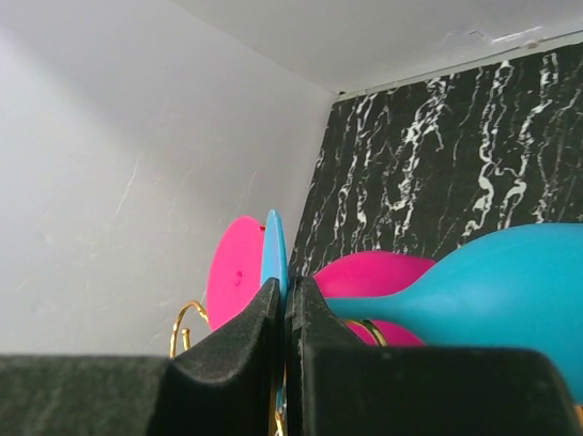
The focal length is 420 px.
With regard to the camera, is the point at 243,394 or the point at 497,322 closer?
the point at 243,394

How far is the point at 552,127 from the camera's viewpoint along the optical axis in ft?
1.545

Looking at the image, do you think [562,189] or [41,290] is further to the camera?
[41,290]

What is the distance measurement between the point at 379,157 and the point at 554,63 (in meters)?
0.283

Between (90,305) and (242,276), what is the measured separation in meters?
0.539

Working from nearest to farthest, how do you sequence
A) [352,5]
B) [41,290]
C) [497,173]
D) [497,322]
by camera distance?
1. [497,322]
2. [497,173]
3. [352,5]
4. [41,290]

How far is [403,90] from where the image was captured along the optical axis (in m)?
0.701

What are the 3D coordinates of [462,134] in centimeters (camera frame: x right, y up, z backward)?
(23.7, 11.6, -57.5)

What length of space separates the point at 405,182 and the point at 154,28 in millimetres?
476

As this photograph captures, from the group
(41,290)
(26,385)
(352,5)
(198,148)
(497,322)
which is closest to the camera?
(26,385)

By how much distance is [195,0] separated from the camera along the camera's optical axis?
27.34 inches

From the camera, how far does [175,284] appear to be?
757 millimetres

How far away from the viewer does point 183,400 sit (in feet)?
0.128

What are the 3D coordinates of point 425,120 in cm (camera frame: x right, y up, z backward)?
(20.5, 14.9, -64.0)

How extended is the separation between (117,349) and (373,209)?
0.491 metres

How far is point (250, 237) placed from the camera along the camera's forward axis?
24.7 cm

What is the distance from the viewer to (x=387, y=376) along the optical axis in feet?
0.104

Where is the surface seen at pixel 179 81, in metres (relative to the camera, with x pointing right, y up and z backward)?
(-0.190, 0.231, -0.731)

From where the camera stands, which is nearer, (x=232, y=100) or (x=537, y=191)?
(x=537, y=191)

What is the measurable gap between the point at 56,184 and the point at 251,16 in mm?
405

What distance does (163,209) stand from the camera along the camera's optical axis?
735mm

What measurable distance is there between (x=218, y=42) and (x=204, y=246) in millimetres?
365

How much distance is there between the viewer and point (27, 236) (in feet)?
2.088
